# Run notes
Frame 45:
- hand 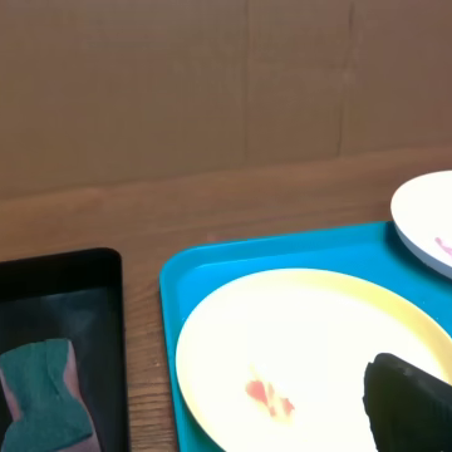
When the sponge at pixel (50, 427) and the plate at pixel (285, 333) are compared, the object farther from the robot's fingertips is the plate.
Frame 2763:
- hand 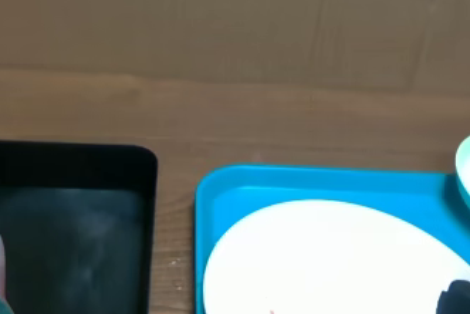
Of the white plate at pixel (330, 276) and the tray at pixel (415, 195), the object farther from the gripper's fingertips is the tray.
